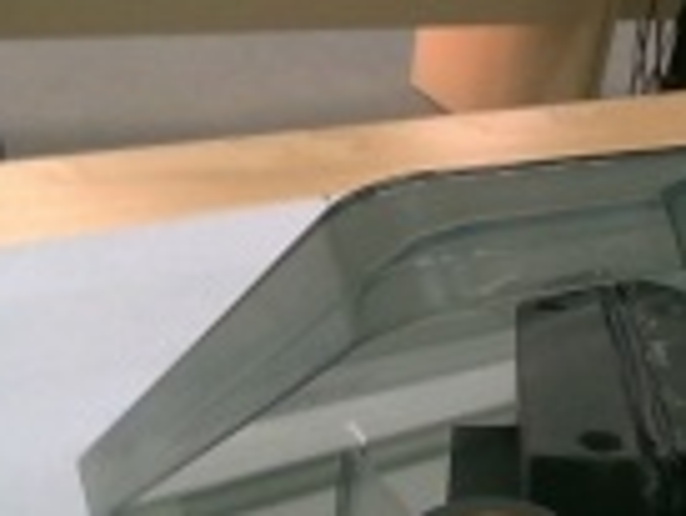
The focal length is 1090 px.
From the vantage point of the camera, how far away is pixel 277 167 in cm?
47.9

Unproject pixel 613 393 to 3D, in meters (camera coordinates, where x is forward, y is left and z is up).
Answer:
(0.088, -0.023, -0.011)

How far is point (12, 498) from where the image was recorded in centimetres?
25.9

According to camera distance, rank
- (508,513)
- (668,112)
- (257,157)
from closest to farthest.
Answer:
(508,513), (257,157), (668,112)

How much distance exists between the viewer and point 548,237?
0.095 meters

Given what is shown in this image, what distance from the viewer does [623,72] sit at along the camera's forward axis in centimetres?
200.7

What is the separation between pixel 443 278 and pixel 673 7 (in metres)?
1.952

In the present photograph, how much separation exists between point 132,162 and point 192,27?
1200 mm

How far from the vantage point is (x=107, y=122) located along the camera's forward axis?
214.5 cm

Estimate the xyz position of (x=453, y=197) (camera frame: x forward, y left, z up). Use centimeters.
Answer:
(9.1, -0.9, 0.5)

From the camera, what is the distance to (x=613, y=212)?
0.318ft

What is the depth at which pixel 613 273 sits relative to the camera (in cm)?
10.0

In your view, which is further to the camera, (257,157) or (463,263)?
(257,157)

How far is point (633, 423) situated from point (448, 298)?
1.9cm

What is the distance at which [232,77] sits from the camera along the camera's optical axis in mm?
2406

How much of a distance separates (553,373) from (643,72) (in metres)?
1.941

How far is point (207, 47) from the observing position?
8.379 ft

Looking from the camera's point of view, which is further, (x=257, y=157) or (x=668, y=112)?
(x=668, y=112)

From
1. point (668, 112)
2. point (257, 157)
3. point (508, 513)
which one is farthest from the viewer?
point (668, 112)

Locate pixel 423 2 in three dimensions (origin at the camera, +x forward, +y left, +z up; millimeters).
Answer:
(1751, -134, 401)

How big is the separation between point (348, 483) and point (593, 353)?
12.5 cm

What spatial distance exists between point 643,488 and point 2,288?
289 millimetres
